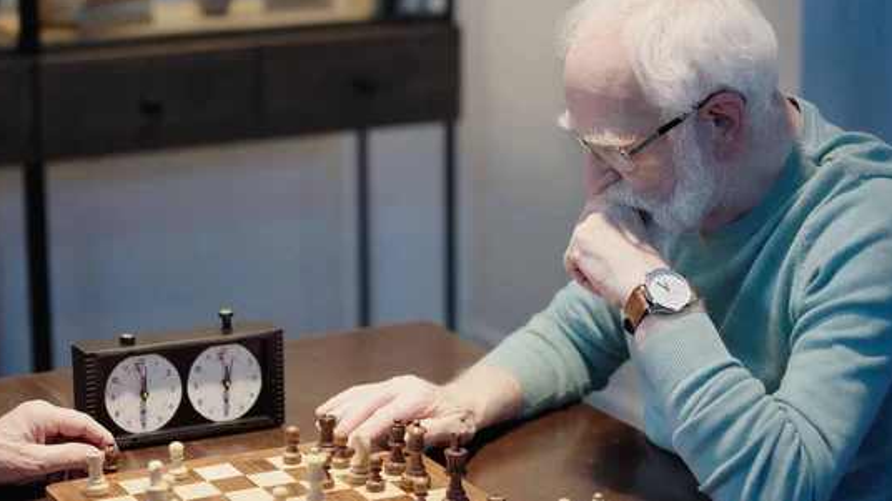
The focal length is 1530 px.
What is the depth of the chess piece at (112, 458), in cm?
187.9
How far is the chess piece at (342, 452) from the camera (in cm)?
191.3
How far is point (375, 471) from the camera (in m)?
1.815
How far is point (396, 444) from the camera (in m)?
1.869
